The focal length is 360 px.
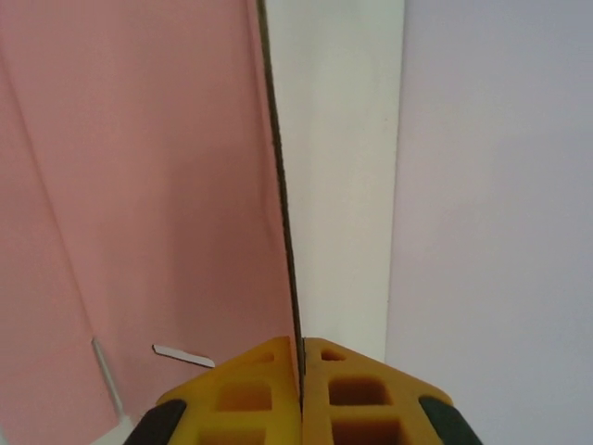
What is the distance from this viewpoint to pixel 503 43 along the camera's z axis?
0.898ft

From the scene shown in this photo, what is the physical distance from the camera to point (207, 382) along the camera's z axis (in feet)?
0.231

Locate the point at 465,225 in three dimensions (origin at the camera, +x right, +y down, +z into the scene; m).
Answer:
(0.141, 0.003, 0.303)

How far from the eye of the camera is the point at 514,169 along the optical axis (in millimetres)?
275

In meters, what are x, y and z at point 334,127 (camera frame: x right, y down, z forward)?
(0.025, -0.064, 0.246)

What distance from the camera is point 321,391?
66 millimetres

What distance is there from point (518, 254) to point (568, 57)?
0.471 feet

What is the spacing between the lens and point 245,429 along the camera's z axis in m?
0.059

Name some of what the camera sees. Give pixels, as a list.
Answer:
- upright pink panel [139, 185]

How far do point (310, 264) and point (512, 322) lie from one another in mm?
174

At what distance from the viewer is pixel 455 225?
309 millimetres

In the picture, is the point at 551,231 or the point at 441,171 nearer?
the point at 551,231

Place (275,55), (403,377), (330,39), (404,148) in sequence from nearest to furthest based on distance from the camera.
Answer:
(403,377) < (275,55) < (330,39) < (404,148)

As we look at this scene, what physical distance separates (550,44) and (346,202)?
0.598ft

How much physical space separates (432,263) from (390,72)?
0.551ft

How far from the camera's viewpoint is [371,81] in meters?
0.273

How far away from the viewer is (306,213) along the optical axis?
0.234 metres

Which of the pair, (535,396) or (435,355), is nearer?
(535,396)
